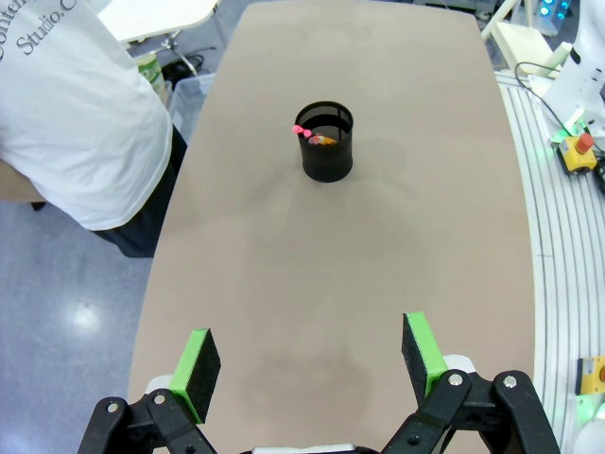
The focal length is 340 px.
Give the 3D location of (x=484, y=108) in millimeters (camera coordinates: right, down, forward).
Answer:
(346, -243, 570)

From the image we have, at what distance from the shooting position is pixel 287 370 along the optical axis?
440 mm

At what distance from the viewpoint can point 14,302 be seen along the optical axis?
5.148 feet

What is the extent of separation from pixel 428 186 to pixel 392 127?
12.9 cm

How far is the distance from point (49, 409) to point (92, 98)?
1.77 metres

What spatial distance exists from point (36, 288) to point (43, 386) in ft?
1.93

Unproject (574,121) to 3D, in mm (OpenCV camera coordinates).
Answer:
(666, -279, 629)

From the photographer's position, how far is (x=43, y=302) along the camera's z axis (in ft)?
5.08

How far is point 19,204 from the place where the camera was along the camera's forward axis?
181.9 centimetres

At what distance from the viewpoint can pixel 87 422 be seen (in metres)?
1.29

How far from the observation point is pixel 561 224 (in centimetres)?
60.4

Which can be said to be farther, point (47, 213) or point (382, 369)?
point (47, 213)

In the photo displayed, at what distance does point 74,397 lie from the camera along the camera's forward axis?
1338 mm

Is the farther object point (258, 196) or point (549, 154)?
point (549, 154)

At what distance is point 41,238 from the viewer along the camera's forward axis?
5.578 feet

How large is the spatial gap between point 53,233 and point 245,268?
1.88 metres

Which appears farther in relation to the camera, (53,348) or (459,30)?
(53,348)

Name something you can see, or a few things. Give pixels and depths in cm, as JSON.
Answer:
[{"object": "cup", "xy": [327, 144], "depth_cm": 44.9}]
